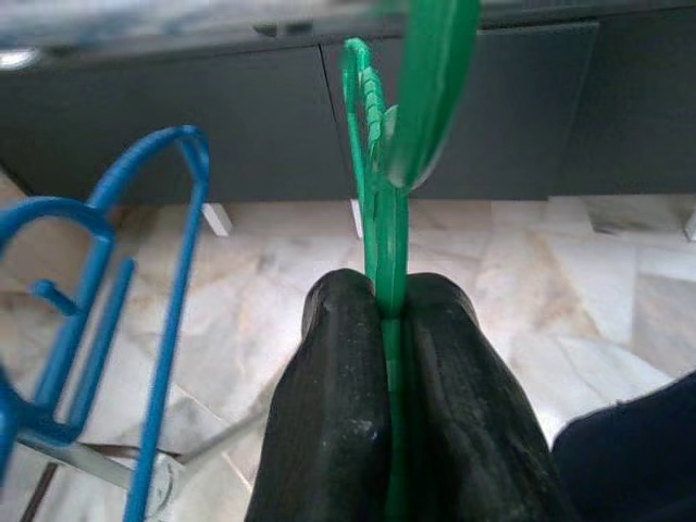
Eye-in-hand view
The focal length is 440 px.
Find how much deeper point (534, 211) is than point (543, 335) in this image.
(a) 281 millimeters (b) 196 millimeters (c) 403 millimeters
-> (b)
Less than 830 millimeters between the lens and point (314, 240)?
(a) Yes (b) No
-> (b)
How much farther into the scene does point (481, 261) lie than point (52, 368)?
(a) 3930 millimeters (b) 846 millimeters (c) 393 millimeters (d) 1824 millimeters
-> (b)
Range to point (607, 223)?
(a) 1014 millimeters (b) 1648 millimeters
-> (a)
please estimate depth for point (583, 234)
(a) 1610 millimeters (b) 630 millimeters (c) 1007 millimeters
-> (c)
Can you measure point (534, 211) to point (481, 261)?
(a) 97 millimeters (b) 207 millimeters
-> (b)
